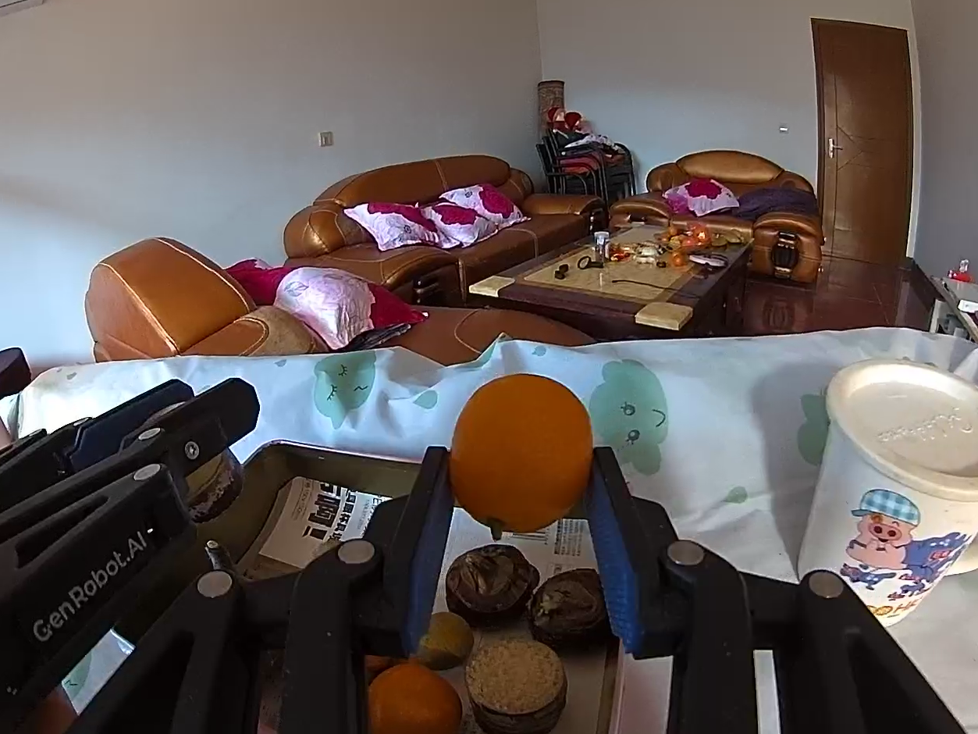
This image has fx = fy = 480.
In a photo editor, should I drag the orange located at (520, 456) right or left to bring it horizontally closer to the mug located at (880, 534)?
right
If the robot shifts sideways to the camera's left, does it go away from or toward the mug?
away from
